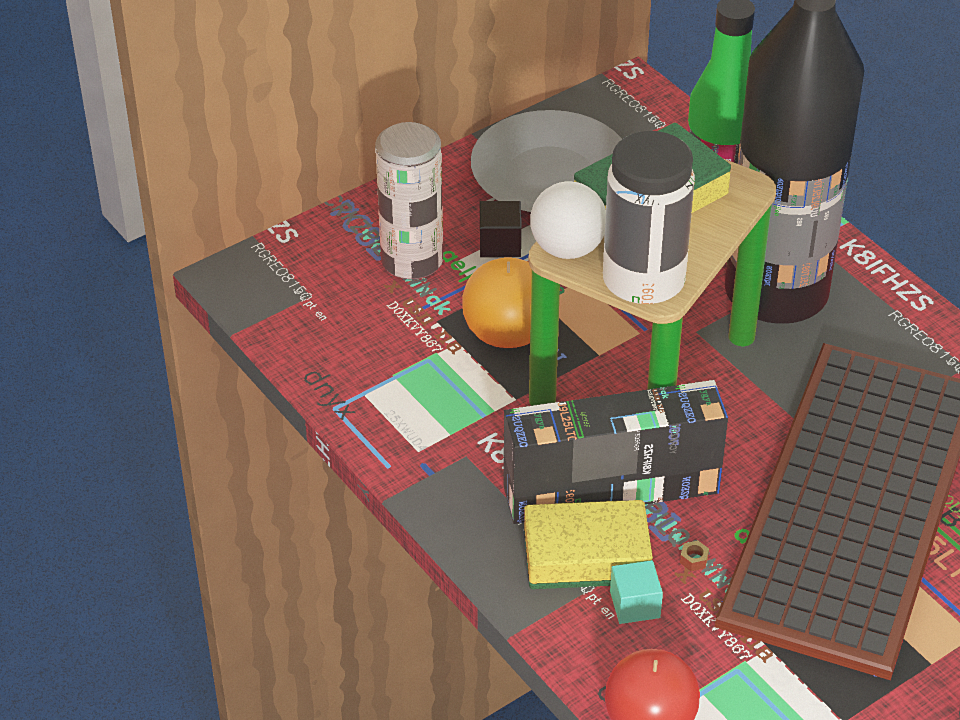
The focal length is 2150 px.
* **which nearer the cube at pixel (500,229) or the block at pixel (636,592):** The block
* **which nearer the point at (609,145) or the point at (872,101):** The point at (609,145)
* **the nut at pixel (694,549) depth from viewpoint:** 160 centimetres
